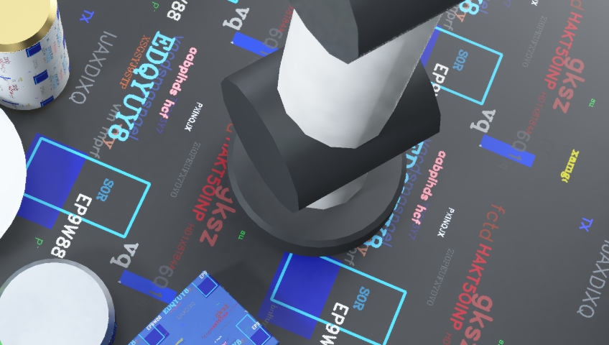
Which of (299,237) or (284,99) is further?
(299,237)

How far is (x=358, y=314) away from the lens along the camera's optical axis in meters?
1.103

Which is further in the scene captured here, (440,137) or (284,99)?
(440,137)

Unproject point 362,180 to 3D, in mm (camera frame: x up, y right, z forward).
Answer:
(-6, 41, 1073)

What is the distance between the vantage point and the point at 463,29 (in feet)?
3.861

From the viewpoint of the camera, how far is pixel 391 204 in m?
1.095

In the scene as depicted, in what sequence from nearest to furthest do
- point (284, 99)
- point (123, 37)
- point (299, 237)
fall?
point (284, 99), point (299, 237), point (123, 37)

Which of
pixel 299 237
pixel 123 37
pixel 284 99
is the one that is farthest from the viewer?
pixel 123 37

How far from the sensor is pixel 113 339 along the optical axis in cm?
107.1

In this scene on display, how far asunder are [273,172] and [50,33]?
184mm

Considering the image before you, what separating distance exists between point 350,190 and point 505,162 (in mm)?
144

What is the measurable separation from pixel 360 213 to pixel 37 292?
23.3 cm

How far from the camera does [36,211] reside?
111.0 cm

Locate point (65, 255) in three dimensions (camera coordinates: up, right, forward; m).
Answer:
(-0.060, -0.172, 1.102)

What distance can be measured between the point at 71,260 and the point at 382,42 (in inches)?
18.53

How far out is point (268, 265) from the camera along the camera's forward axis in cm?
111.0

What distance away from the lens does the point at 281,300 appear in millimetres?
1102

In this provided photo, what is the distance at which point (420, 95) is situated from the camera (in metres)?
0.965

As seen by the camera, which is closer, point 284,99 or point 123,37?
point 284,99

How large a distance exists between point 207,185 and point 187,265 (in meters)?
0.063

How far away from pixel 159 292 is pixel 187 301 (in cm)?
3.7

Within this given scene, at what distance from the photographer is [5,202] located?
3.585ft

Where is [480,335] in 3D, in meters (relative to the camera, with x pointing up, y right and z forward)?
(-0.118, 0.127, 1.105)
